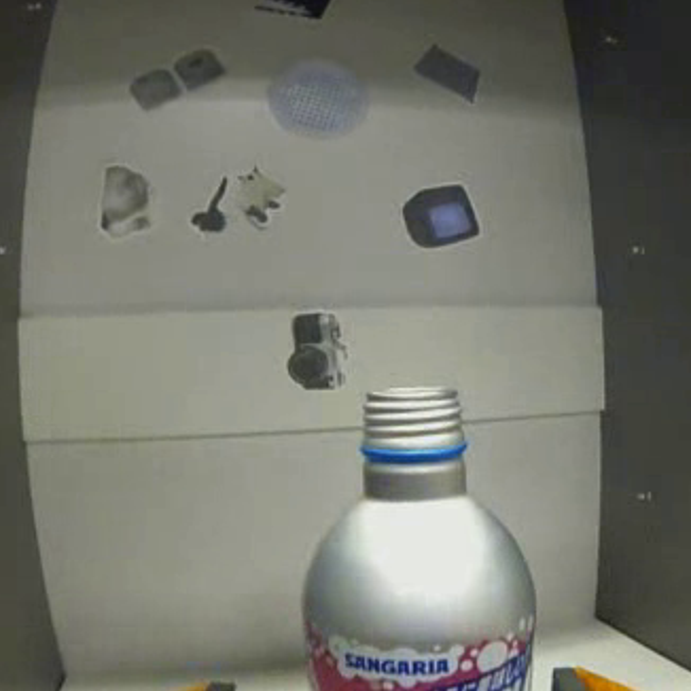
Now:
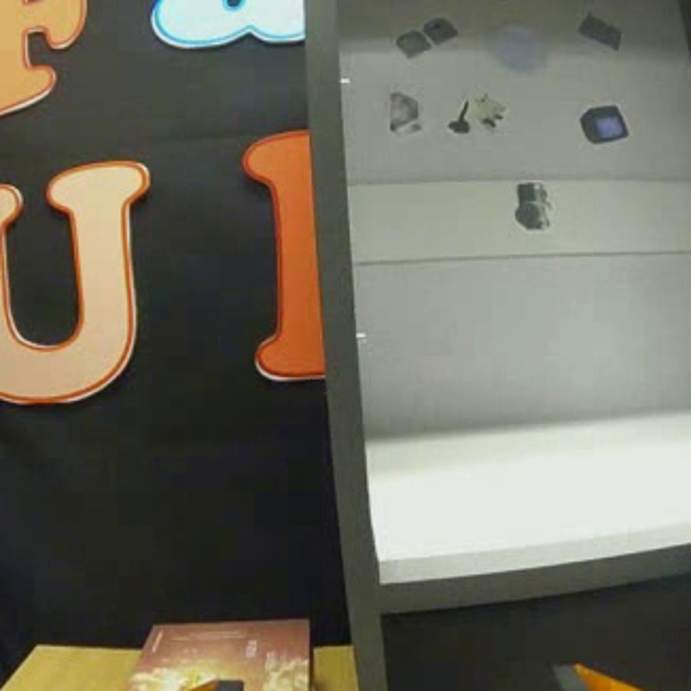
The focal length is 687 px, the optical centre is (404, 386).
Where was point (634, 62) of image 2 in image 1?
[497, 118]
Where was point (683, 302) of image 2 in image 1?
[549, 485]
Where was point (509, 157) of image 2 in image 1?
[285, 271]
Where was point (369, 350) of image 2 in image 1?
[57, 570]
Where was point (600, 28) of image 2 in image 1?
[449, 66]
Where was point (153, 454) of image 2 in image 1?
out of view
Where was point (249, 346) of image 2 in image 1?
out of view
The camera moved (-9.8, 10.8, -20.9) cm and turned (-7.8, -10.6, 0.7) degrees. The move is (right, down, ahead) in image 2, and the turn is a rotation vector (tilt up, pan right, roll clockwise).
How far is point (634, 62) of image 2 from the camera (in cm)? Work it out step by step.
Match in image 1: (497, 118)
Lens distortion: too large to triangulate
Depth ≈ 58.9 cm
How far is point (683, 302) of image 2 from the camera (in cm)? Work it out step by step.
Match in image 1: (549, 485)
Lens distortion: too large to triangulate
Depth ≈ 63.5 cm
